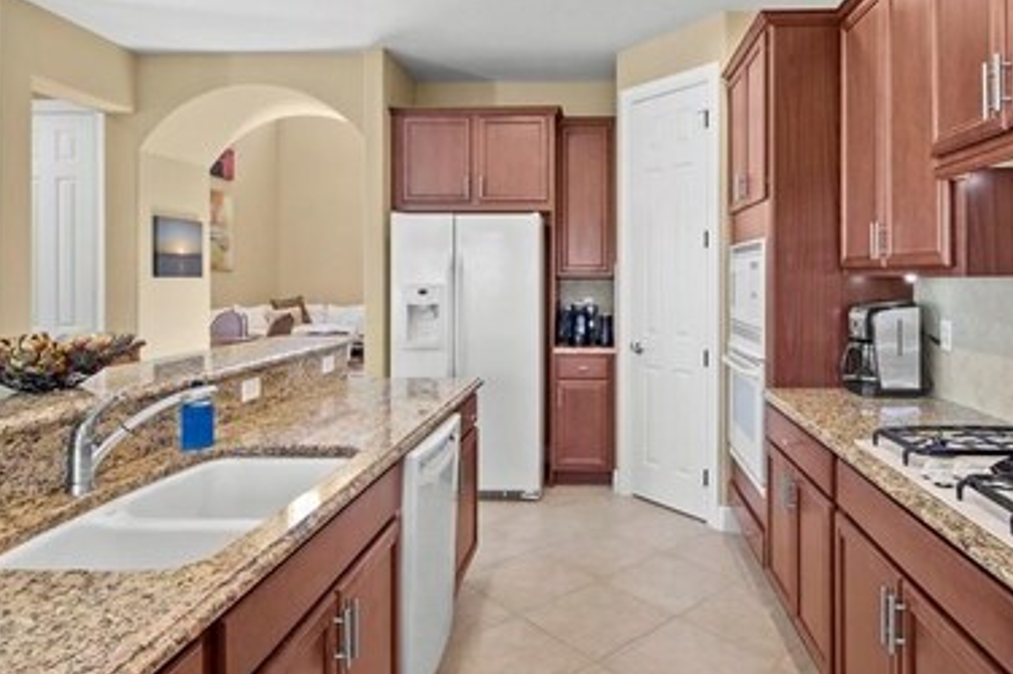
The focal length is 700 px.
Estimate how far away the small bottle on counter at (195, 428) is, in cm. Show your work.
Edges: (197, 399), (197, 451)
Physical size ≈ 14.0 cm
Apparent size = 451 - 399 = 52 px
Distance from the camera = focal length × physical size / apparent size = 700 × 14.0 / 52 = 188.5 cm
